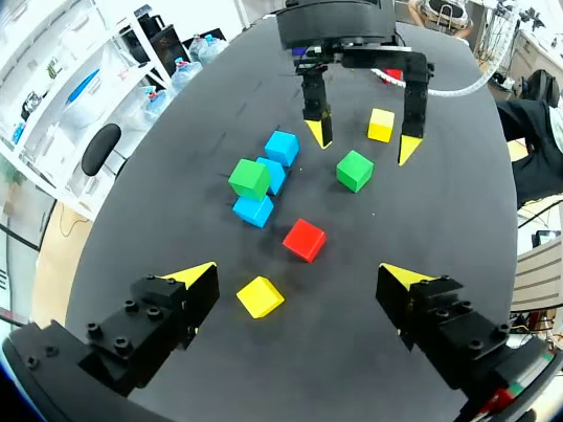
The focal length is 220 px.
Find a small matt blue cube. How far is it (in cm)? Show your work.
Location: (280, 149)
Endpoints: (269, 140), (296, 154)
Apparent size = sqrt((296 - 269)**2 + (154 - 140)**2) = 30 px
Real size ~ 3.8 cm
Distance = focal length * real size / apparent size = 220 * 3.8 / 30 = 27.9 cm
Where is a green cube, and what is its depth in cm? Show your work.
Location: (355, 168)
Endpoints: (342, 159), (366, 181)
Apparent size = sqrt((366 - 342)**2 + (181 - 159)**2) = 33 px
Real size ~ 3.6 cm
Distance = focal length * real size / apparent size = 220 * 3.6 / 33 = 24.0 cm
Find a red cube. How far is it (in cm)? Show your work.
Location: (303, 239)
Endpoints: (291, 230), (320, 249)
Apparent size = sqrt((320 - 291)**2 + (249 - 230)**2) = 35 px
Real size ~ 3.3 cm
Distance = focal length * real size / apparent size = 220 * 3.3 / 35 = 20.7 cm
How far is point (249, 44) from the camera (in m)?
0.504
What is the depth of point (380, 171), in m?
0.258
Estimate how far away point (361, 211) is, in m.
0.238
